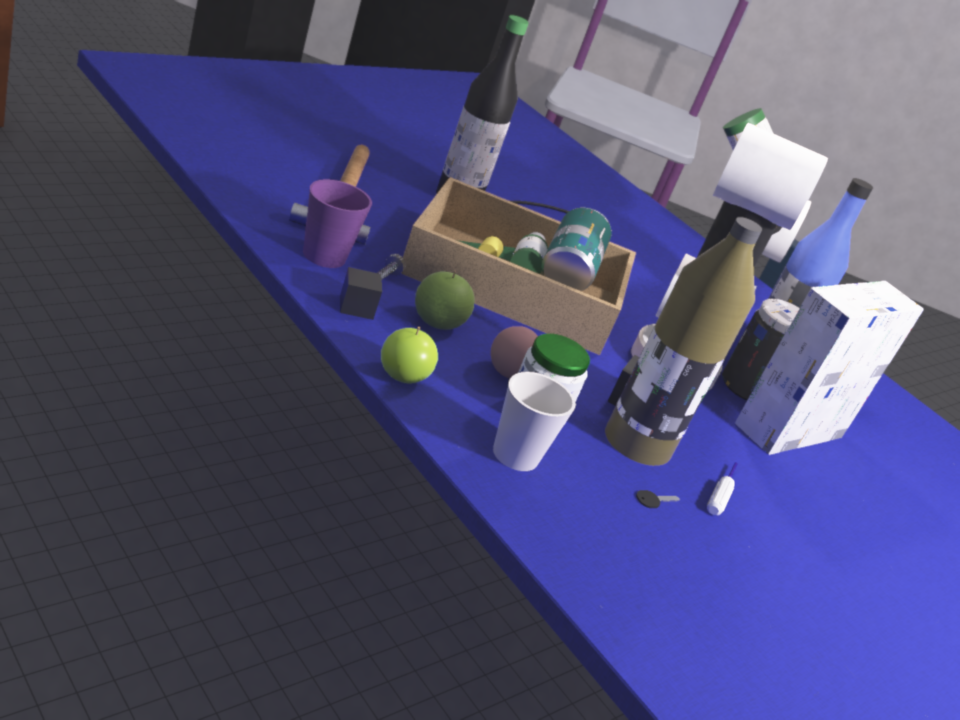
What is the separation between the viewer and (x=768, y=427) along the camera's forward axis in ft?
4.571

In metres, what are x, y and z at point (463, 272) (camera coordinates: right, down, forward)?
(-0.022, -0.119, 1.460)

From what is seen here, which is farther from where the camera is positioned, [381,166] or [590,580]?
[381,166]

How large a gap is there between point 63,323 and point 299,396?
50.8cm

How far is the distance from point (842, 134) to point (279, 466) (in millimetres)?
2484

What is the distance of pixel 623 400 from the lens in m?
1.284

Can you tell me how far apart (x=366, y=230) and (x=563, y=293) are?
0.956 feet

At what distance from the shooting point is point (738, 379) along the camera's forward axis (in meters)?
1.488

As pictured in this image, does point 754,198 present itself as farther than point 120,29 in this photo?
No

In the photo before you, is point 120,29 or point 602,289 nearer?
point 602,289

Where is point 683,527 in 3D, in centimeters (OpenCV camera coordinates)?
(22.9, 18.9, 121.2)

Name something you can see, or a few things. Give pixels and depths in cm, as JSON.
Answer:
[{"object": "cup", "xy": [529, 425], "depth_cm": 115.7}, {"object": "screwdriver", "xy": [721, 494], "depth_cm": 125.7}]

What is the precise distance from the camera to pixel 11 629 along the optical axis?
1601 millimetres

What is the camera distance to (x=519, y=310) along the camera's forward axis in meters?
1.468

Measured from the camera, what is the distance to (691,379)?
1.223 metres

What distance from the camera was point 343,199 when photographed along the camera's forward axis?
1.447 meters

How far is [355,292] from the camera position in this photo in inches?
52.59

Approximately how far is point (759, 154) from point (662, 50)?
258.3 cm
